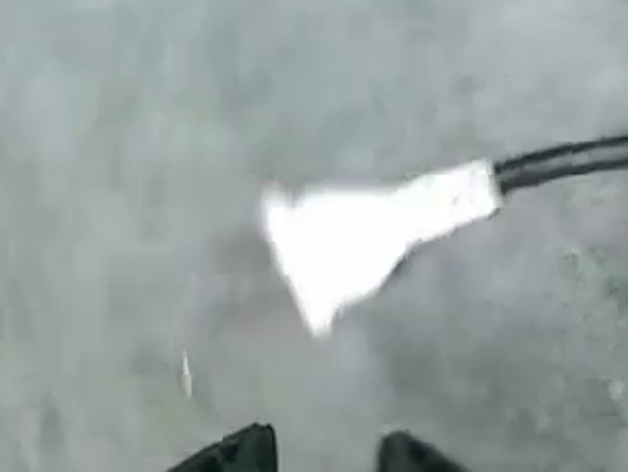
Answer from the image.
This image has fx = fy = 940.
**Tell me how far into the scene the spot at pixel (550, 117) sits, measured from the camera.**
I'd say 16.3 centimetres.

**How far apart are the spot at pixel (458, 352) and the spot at pixel (558, 256) in real space, point to point?**
It's about 2.5 centimetres.

**Give me the direct distance from the spot at pixel (82, 80) to the spot at pixel (144, 421).**
roughly 6.0 centimetres

**I want the one farther from the camera, the spot at pixel (597, 439) or the spot at pixel (227, 462).**
The spot at pixel (597, 439).

